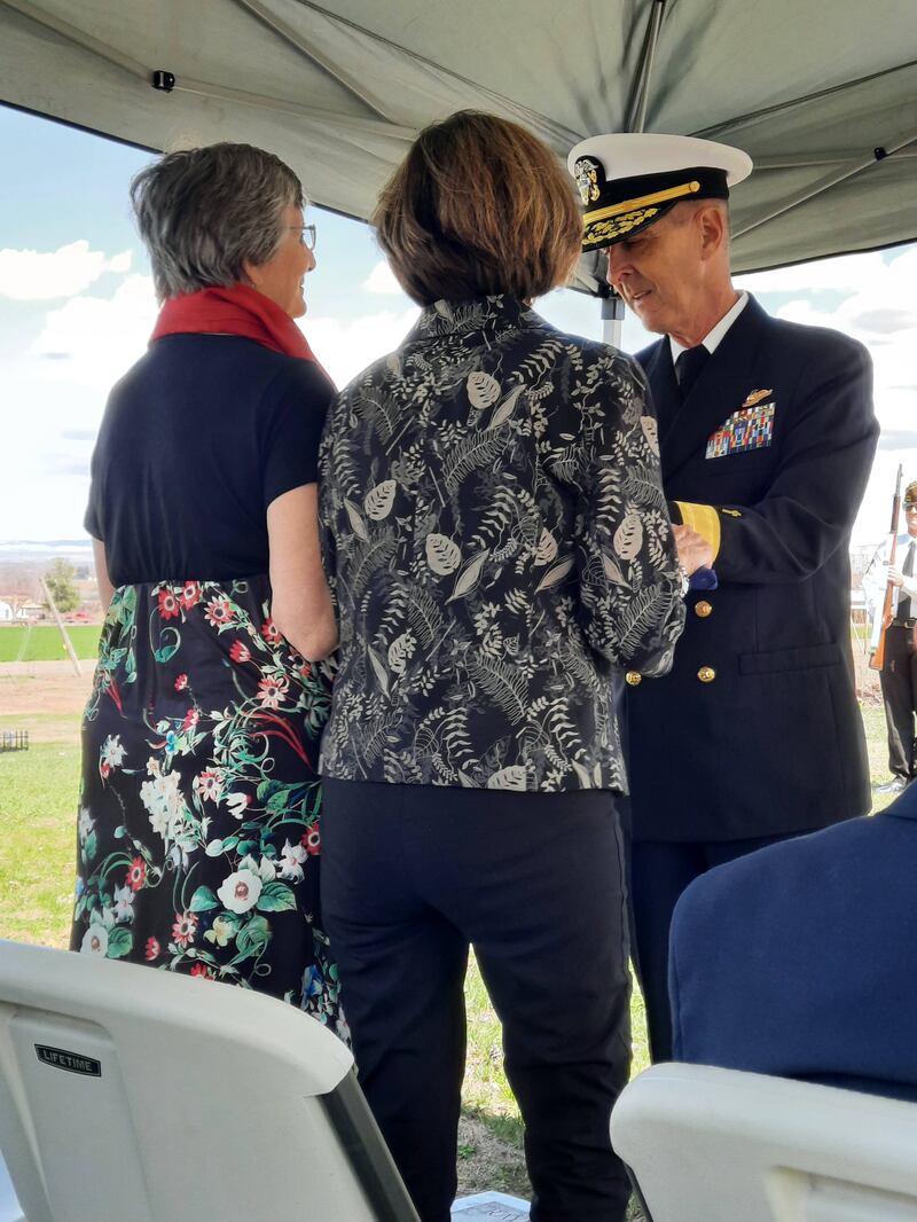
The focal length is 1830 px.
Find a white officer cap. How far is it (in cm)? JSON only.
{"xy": [648, 180], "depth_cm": 316.4}
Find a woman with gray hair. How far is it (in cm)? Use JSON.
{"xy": [212, 603], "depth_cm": 267.5}
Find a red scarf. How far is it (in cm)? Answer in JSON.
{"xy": [233, 319], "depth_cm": 271.0}
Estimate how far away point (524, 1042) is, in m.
2.507
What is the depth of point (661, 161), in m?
3.166
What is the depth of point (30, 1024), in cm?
192.8
